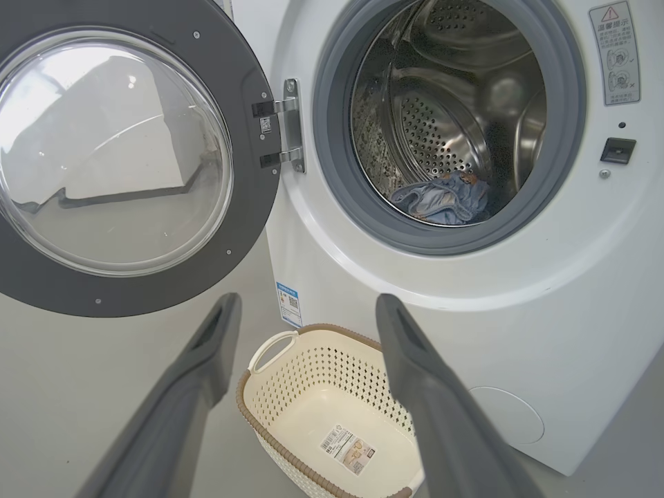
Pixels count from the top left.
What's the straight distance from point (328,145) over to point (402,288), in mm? about 237 mm
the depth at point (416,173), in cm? about 76.9 cm
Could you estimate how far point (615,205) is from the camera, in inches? about 12.6 in
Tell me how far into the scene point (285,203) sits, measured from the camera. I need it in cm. about 57.3 cm
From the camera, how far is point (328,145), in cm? about 49.1 cm
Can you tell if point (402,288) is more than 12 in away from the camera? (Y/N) Y
